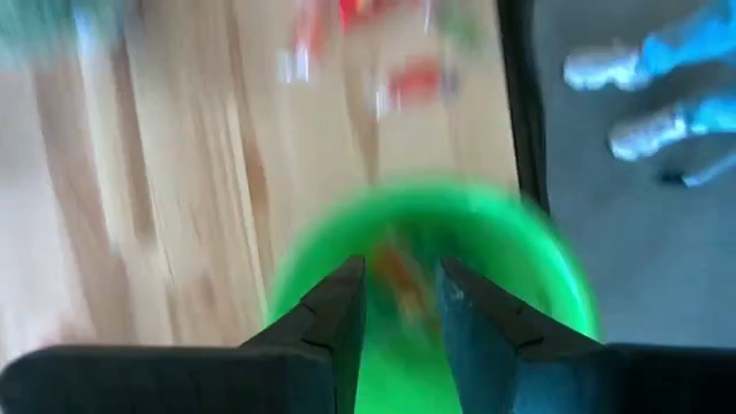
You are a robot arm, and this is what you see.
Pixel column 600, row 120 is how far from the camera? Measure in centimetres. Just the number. 110.4
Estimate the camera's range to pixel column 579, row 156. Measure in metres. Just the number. 1.109
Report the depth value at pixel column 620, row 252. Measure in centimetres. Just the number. 112.3
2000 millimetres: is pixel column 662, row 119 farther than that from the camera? No.
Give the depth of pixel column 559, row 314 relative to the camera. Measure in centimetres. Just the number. 19.7
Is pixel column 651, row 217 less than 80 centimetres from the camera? No.
